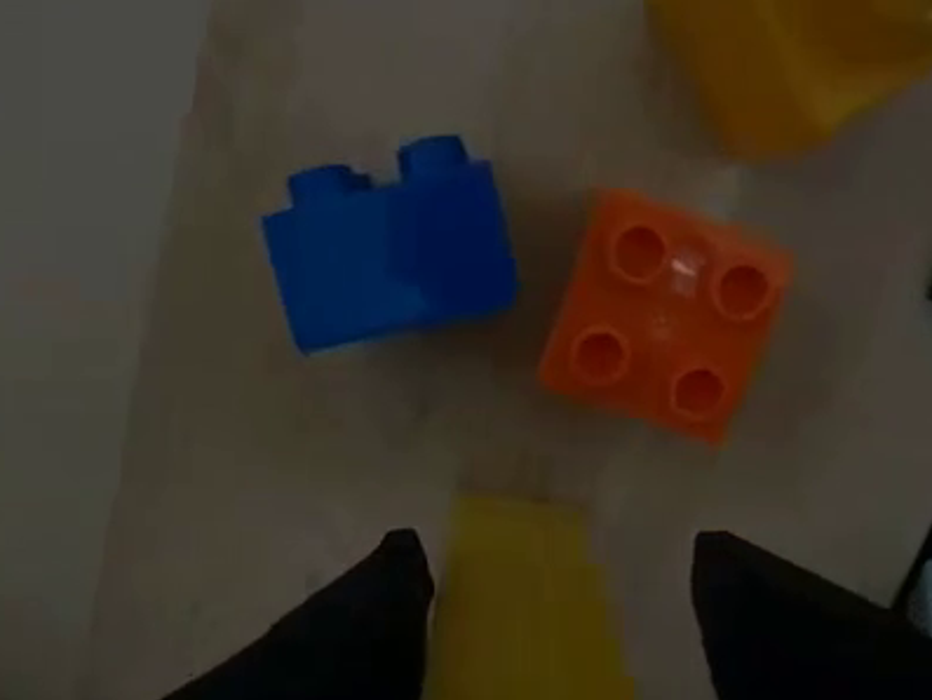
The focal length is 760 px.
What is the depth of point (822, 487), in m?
0.14
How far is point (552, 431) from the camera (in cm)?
13.9
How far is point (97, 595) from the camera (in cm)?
15.0
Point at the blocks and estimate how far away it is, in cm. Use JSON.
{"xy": [390, 245], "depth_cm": 9.9}
